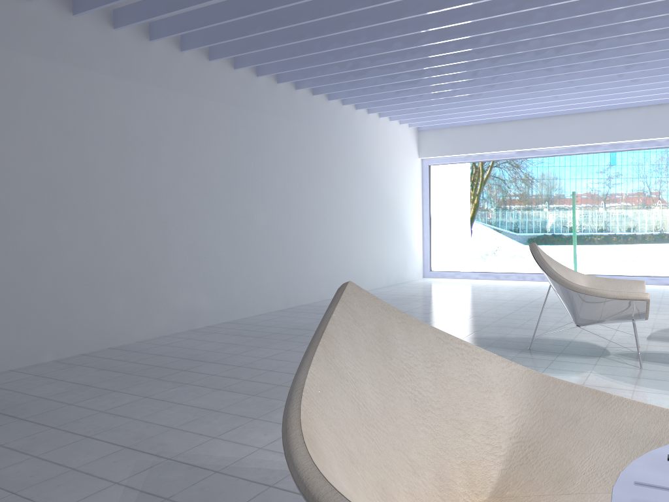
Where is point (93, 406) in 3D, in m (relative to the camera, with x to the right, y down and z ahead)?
(-1.24, 0.80, 2.97)

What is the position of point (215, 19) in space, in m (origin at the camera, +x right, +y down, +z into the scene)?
(-0.91, -1.75, 4.40)

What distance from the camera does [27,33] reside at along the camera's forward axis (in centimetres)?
389

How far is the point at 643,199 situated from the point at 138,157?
822cm

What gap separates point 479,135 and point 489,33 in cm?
442

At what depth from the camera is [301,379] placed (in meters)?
1.20

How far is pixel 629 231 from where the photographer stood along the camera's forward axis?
963 centimetres

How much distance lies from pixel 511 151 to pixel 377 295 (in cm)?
339

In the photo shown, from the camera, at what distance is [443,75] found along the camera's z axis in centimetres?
639

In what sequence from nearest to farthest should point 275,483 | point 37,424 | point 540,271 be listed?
point 275,483
point 37,424
point 540,271

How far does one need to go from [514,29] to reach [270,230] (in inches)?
120

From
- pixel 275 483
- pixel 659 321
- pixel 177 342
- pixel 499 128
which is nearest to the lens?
pixel 275 483

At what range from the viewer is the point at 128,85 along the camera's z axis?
4.60 metres

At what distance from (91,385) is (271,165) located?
338 centimetres

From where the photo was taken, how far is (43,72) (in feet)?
13.1

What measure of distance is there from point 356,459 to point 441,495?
263 millimetres

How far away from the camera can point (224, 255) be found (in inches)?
219

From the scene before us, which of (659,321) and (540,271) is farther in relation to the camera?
(540,271)

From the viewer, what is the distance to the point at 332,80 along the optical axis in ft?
20.7

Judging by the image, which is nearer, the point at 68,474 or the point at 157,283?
the point at 68,474

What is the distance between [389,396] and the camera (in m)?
1.37

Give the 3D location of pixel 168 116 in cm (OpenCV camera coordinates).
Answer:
(-142, -115, 495)

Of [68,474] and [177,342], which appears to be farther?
[177,342]
